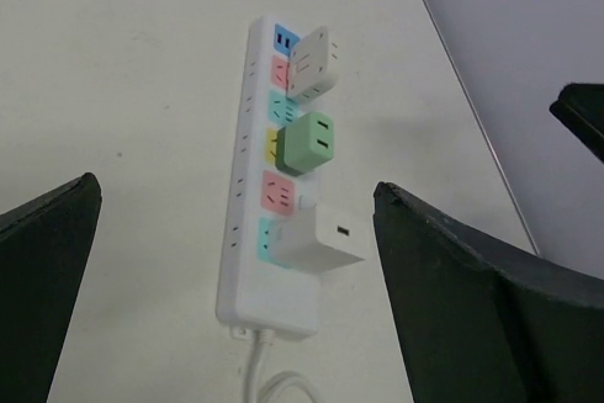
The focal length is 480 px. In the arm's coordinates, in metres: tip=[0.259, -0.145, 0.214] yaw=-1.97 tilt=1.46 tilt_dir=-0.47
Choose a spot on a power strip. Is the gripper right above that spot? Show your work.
Power strip: pixel (261, 293)
Going straight down, the gripper lands at: (44, 304)
Offset right in the image ~ 0.141 m
Offset up in the image ~ 0.024 m
Image right, in the arm's axes = (cos(yaw), sin(yaw)) = (cos(-1.97), sin(-1.97)) = (-0.389, -0.921)
Image up, in the arm's axes = (-sin(yaw), cos(yaw)) = (0.921, -0.389)
Move = offset right * image right + offset up * image up = 0.141 * (-0.389, -0.921) + 0.024 * (0.921, -0.389) = (-0.033, -0.139) m
Target = tip + move = (0.259, -0.145) + (-0.033, -0.139) = (0.226, -0.284) m
Length of the move = sqrt((-0.033)**2 + (-0.139)**2) = 0.143 m
Lined up (within 0.02 m)? 0.143 >= 0.02, so no
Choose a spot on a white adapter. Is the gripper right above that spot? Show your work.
White adapter: pixel (313, 56)
Going straight down, the gripper lands at: (44, 304)
Offset right in the image ~ 0.162 m
Offset up in the image ~ 0.228 m
Image right, in the arm's axes = (cos(yaw), sin(yaw)) = (cos(-1.97), sin(-1.97)) = (-0.389, -0.921)
Image up, in the arm's axes = (-sin(yaw), cos(yaw)) = (0.921, -0.389)
Move = offset right * image right + offset up * image up = 0.162 * (-0.389, -0.921) + 0.228 * (0.921, -0.389) = (0.147, -0.238) m
Target = tip + move = (0.259, -0.145) + (0.147, -0.238) = (0.406, -0.383) m
Length of the move = sqrt(0.147**2 + (-0.238)**2) = 0.280 m
Lined up (within 0.02 m)? 0.280 >= 0.02, so no
